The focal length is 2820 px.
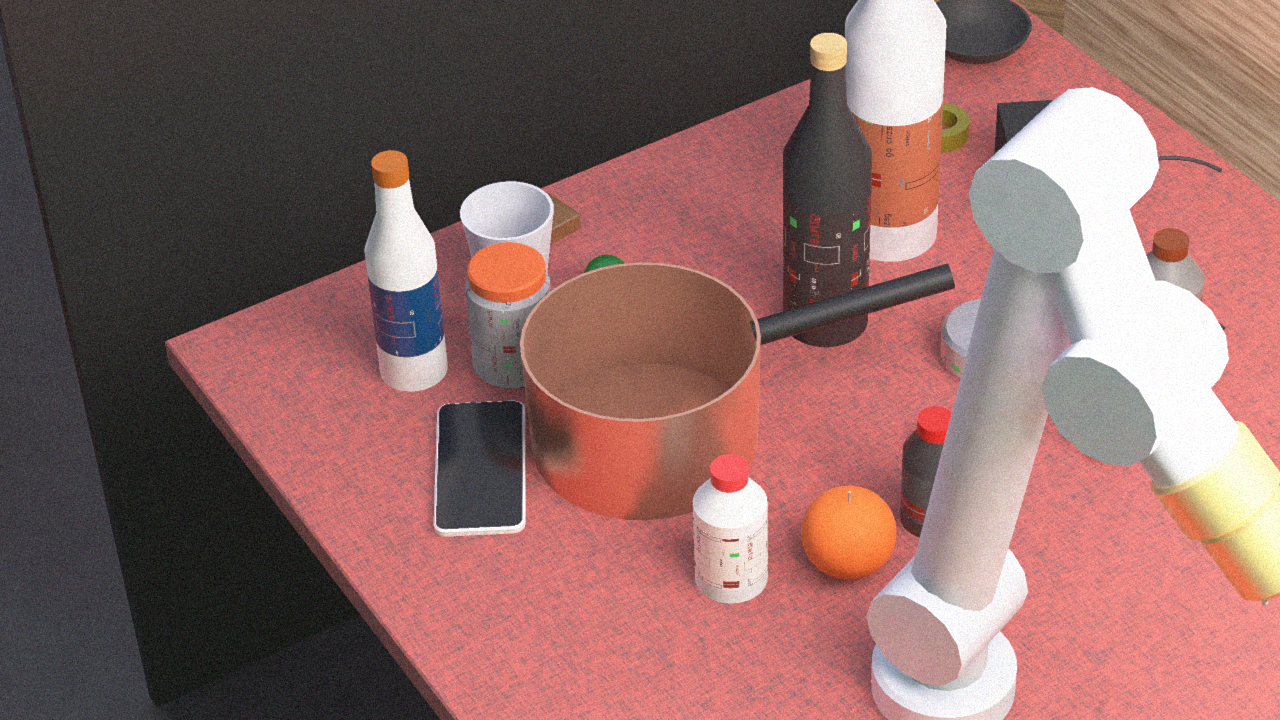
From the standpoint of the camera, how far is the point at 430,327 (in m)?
2.44

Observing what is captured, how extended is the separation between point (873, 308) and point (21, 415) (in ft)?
5.10

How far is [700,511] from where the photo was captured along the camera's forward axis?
2.22m

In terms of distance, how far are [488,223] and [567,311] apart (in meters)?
0.18

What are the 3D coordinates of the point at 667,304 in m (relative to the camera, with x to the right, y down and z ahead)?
(0.024, -0.048, 2.438)

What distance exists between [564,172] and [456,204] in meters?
0.13

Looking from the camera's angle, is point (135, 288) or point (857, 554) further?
point (135, 288)

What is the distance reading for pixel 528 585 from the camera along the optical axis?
229.4 centimetres

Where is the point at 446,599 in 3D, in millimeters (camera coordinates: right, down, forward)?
(-157, 194, 2285)

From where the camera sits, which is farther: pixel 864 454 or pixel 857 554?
pixel 864 454

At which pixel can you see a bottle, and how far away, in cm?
[403,283], 239.2 cm

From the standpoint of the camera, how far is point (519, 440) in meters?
2.41

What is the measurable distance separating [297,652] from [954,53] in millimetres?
1055

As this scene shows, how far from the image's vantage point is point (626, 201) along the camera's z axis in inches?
104.86

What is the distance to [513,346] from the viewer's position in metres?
2.43

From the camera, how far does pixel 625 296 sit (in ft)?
7.99

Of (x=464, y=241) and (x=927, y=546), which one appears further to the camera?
(x=464, y=241)

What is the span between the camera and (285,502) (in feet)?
7.83
